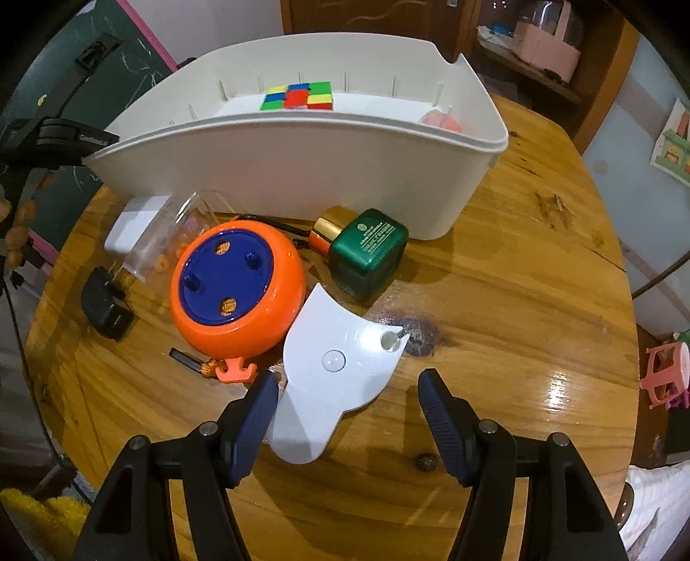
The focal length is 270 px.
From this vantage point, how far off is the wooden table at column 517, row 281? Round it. about 0.16 m
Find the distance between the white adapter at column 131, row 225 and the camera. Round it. about 0.14 m
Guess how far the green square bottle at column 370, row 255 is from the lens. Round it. about 0.12 m
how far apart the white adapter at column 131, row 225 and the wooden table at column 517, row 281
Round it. about 0.28 m
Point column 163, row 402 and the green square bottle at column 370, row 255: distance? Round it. about 0.15 m
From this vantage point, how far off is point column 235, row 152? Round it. about 0.11 m
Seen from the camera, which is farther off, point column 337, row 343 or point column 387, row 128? point column 337, row 343
